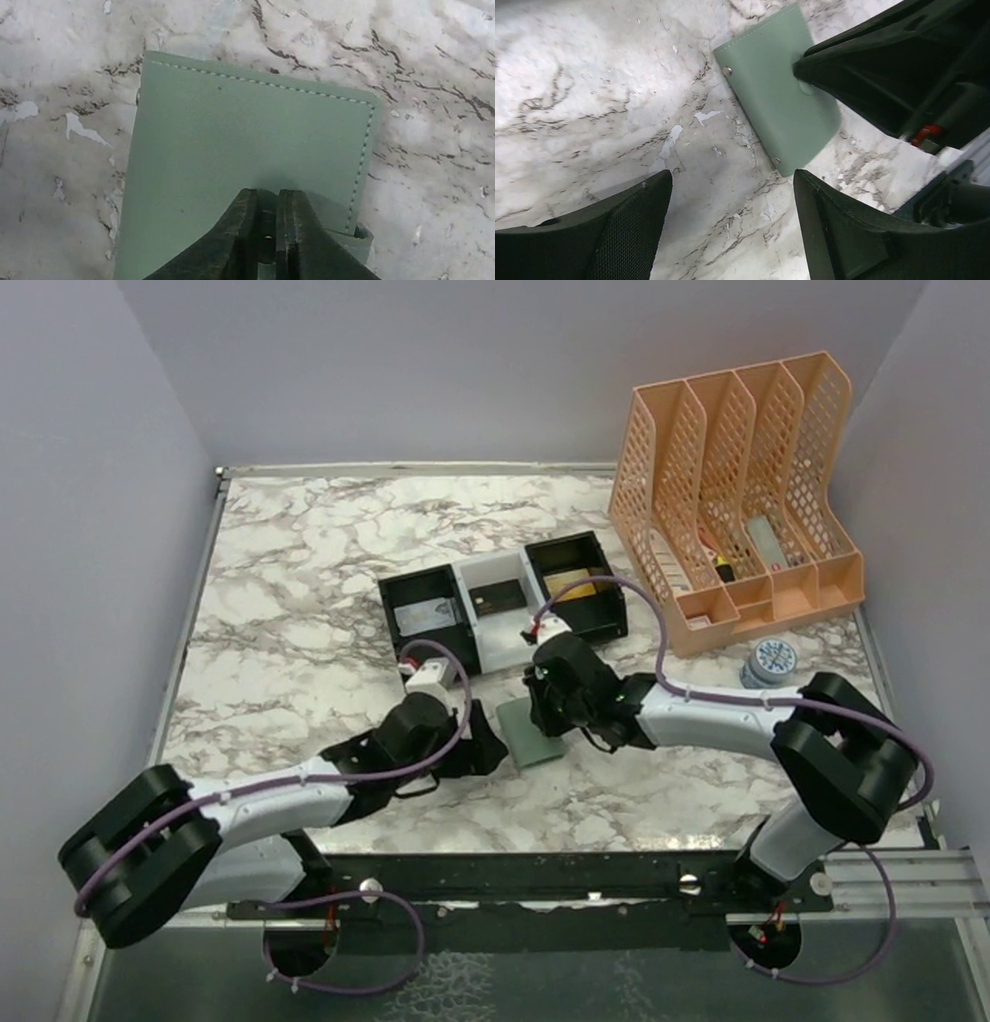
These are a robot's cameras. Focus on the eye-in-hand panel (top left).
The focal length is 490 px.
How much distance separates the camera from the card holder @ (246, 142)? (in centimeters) 15.2 centimeters.
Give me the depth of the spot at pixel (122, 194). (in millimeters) I'd say 183 millimeters.
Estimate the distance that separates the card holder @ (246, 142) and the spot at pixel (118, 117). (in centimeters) That's roughly 5.3 centimeters.
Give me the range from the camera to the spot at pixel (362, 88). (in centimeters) It's about 15.6 centimeters away.
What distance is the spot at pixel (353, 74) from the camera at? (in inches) It's 6.1 inches away.
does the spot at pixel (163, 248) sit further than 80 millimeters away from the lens Yes.
